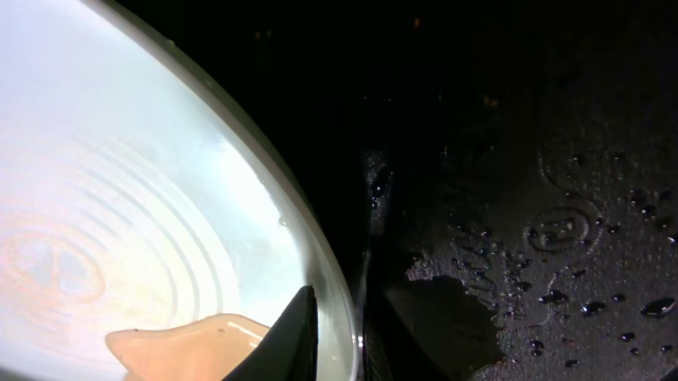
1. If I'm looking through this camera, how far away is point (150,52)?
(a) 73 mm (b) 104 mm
(a)
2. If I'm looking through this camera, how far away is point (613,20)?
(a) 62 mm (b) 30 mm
(a)
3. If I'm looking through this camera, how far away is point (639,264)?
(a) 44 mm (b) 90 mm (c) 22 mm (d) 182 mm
(b)
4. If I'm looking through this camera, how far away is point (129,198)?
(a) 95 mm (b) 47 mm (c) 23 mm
(a)
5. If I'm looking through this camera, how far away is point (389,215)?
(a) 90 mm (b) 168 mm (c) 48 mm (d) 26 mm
(a)
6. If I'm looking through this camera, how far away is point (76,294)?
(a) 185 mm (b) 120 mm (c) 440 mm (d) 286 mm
(b)
